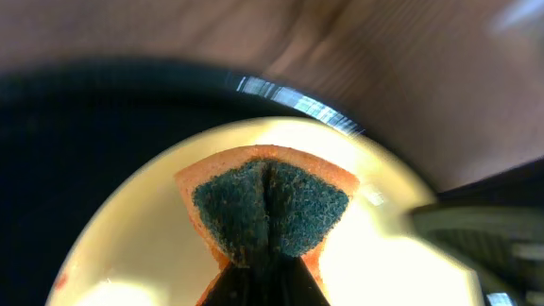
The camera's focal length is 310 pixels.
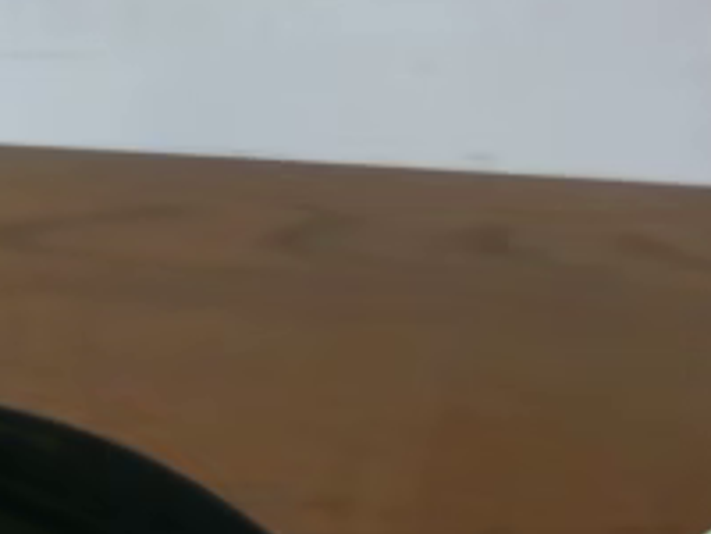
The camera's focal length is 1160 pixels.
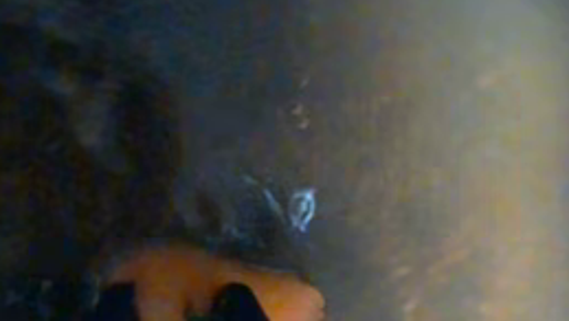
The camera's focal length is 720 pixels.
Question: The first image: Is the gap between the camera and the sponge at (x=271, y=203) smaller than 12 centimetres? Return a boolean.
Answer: true

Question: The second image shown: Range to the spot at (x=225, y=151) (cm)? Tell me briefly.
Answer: Approximately 61.5 centimetres.

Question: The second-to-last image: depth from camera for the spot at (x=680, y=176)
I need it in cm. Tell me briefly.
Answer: Maybe 63.9 centimetres.

